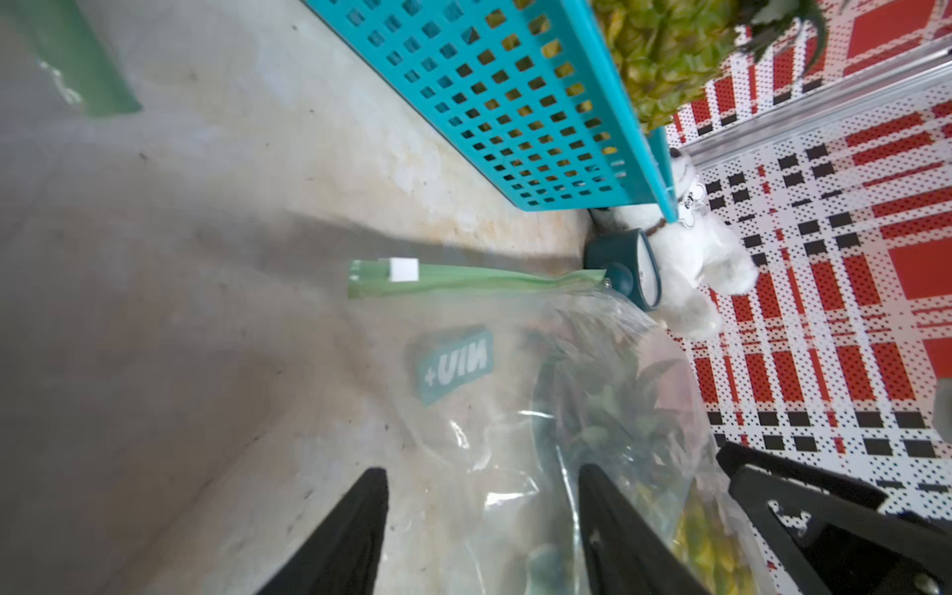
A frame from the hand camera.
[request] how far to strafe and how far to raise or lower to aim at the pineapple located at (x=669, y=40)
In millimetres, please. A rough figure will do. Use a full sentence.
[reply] To face the pineapple located at (x=669, y=40) head-on, the hand should translate 90 millimetres to the right and 117 millimetres up.
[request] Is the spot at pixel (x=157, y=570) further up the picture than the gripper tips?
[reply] No.
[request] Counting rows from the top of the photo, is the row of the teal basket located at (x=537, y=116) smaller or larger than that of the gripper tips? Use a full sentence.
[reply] The row number is smaller for the teal basket located at (x=537, y=116).
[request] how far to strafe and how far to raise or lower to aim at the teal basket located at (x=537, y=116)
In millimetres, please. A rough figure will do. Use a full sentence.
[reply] To face the teal basket head-on, the hand should translate 29 millimetres to the right and 87 millimetres up.
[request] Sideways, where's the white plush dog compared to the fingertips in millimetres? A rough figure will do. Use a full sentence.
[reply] The left/right gap between the gripper fingers and the white plush dog measures 258 millimetres to the right.
